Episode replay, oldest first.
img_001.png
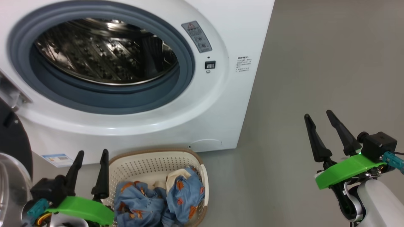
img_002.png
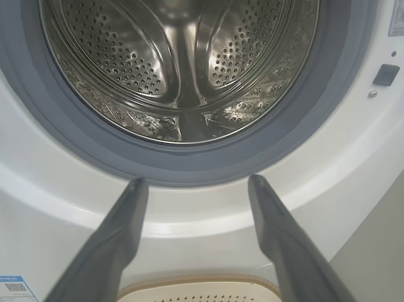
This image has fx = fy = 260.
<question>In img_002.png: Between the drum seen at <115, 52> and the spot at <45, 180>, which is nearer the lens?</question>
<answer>Going with the spot at <45, 180>.</answer>
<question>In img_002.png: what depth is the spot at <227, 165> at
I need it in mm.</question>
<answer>I'd say 326mm.</answer>
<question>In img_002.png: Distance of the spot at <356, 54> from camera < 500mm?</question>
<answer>Yep</answer>
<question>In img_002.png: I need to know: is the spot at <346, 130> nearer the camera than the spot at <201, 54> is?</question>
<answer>Yep</answer>
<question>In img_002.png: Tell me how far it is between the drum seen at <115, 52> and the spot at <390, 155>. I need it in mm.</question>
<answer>Best guess: 530mm.</answer>
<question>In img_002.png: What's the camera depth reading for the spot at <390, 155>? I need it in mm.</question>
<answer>That's 322mm.</answer>
